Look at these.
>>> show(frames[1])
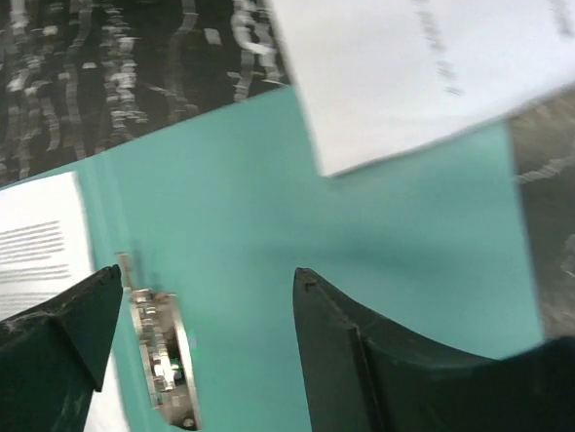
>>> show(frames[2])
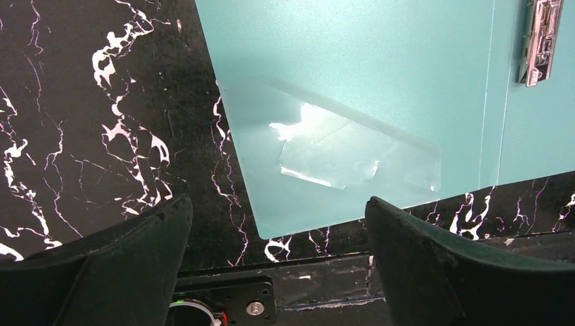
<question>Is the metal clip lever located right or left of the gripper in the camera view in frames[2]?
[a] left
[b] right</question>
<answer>b</answer>
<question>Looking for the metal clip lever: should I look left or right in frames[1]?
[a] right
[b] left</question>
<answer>b</answer>
